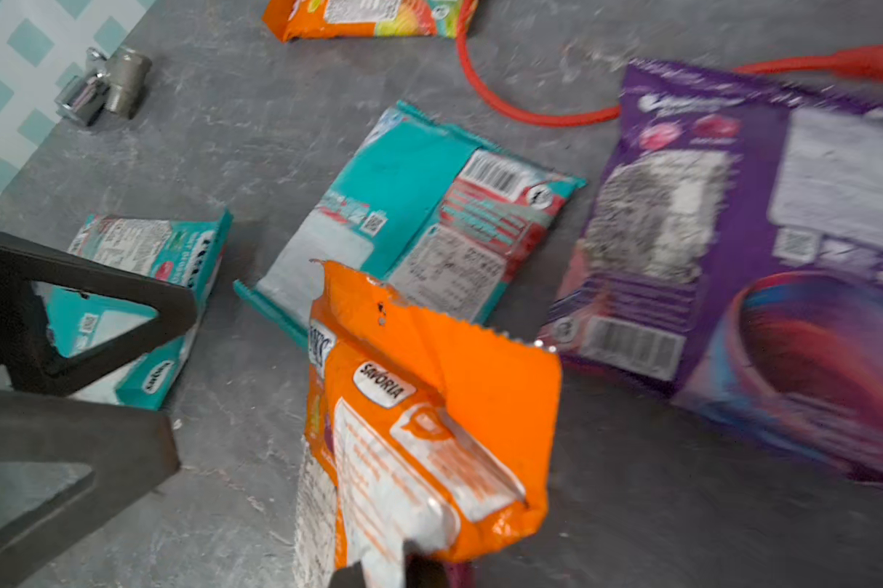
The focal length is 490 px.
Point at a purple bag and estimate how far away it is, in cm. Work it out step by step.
Location: (746, 291)
Opposite edges: (721, 423), (796, 87)
Apparent size = √((796 - 721)² + (423 - 87)²) = 344 px
Actual size ≈ 14.7 cm
Depth = focal length · actual size / apparent size = 490 · 14.7 / 344 = 20.9 cm
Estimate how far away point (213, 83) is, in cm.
40.7
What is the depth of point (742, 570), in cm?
19.0
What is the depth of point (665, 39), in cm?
27.5
